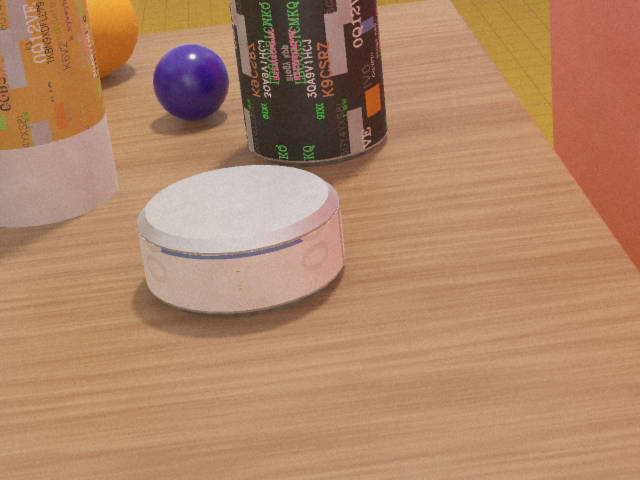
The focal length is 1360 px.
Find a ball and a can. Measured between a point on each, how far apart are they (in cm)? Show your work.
Ball: pixel (191, 82), depth ≈ 74.5 cm
Can: pixel (241, 240), depth ≈ 53.2 cm
Offset across the image ≈ 9.5 cm
Depth offset = 74.5 - 53.2 = 21.3 cm
Total distance = √(offset across the image² + depth offset²) = √(9.5² + 21.3²) = 23.3 cm
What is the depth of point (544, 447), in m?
0.443
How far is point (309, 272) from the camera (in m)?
0.547
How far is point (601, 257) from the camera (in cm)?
56.4
